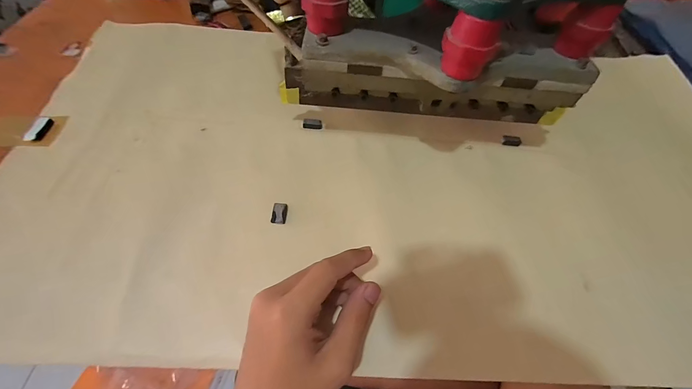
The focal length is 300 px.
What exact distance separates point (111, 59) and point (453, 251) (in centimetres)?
53.3

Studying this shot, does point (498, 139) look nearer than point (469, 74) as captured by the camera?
No

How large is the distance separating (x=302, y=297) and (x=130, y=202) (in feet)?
0.760

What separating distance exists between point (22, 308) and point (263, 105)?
0.302m

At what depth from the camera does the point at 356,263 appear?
0.732 feet

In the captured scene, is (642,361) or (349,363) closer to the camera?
(349,363)

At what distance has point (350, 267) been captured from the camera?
8.64 inches

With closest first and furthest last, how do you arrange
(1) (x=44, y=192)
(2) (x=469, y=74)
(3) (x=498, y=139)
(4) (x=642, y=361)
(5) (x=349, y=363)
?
1. (5) (x=349, y=363)
2. (2) (x=469, y=74)
3. (4) (x=642, y=361)
4. (1) (x=44, y=192)
5. (3) (x=498, y=139)

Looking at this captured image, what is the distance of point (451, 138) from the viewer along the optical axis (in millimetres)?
385

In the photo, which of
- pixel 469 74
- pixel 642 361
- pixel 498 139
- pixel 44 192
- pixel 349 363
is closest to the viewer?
pixel 349 363

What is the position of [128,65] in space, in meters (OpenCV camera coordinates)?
(-0.317, -0.187, 0.432)

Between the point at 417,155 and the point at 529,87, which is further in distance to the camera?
the point at 417,155

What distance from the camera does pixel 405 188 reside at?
1.118ft

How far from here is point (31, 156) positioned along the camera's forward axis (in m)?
0.331

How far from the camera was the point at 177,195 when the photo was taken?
12.43 inches

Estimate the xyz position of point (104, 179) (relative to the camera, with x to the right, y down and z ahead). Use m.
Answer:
(-0.258, -0.016, 0.318)

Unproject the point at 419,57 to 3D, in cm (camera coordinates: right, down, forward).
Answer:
(6.3, -11.8, 25.6)

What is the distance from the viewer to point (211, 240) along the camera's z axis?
0.290 meters

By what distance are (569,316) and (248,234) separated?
312 mm

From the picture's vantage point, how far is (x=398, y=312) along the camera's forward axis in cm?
26.3

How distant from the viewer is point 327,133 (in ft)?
1.246

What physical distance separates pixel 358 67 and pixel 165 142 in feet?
0.808

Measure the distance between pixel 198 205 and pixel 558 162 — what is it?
0.441 metres
